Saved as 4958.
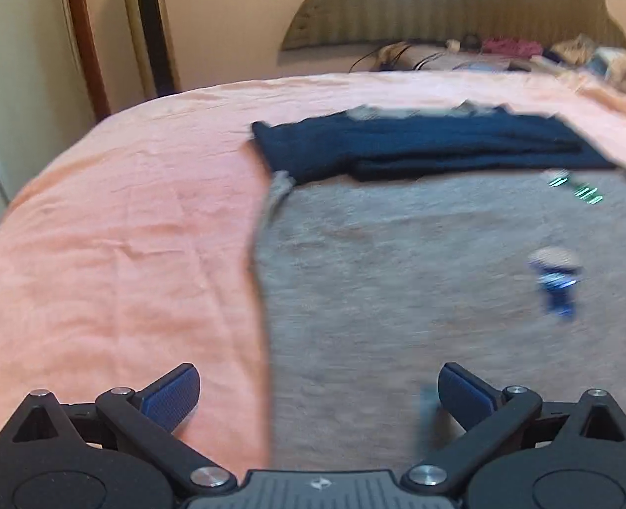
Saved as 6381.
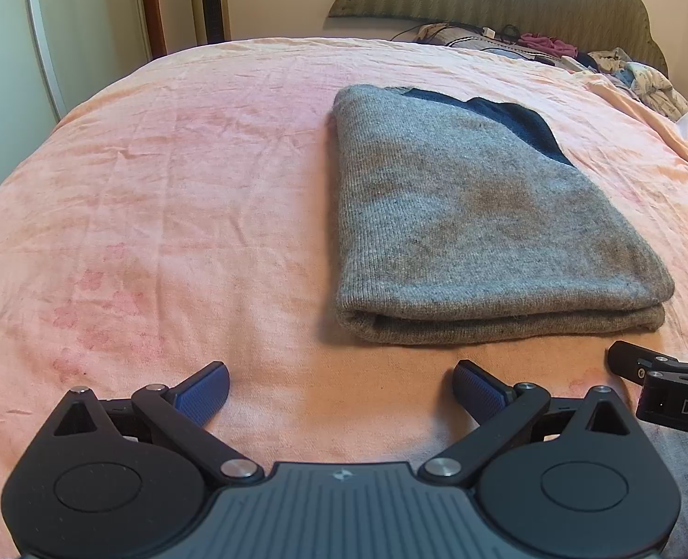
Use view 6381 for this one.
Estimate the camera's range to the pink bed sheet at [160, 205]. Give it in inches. 8.7
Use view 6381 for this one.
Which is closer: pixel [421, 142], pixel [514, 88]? pixel [421, 142]
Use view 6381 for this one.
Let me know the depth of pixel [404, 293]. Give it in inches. 5.5
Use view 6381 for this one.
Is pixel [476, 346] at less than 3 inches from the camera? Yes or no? No.
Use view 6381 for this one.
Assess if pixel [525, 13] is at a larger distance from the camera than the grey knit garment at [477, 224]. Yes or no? Yes.
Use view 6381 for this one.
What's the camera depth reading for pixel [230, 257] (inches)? 7.4
